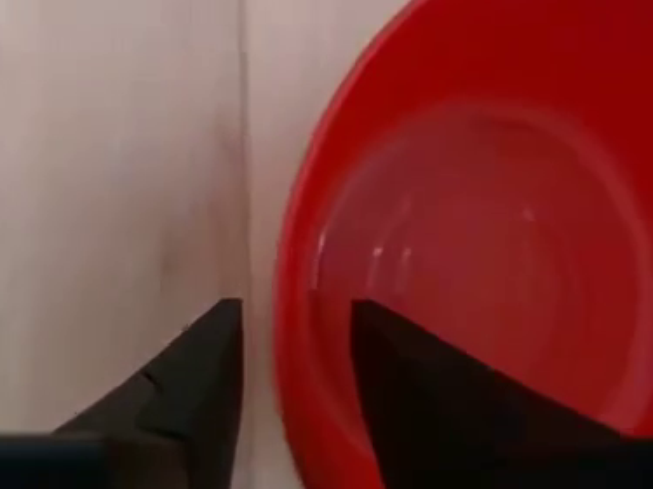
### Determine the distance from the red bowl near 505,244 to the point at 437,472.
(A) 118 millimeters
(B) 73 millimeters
B

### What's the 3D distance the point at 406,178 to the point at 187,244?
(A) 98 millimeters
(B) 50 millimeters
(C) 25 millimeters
B

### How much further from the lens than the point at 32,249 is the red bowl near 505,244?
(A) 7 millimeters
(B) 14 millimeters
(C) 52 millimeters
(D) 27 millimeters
D

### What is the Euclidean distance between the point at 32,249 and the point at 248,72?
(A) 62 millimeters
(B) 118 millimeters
A

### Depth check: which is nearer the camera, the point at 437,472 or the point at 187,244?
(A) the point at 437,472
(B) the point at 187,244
A

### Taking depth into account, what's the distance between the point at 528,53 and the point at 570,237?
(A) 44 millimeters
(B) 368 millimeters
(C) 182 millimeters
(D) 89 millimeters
A

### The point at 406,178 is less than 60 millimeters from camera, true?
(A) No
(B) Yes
A

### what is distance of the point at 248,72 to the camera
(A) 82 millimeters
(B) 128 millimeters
B

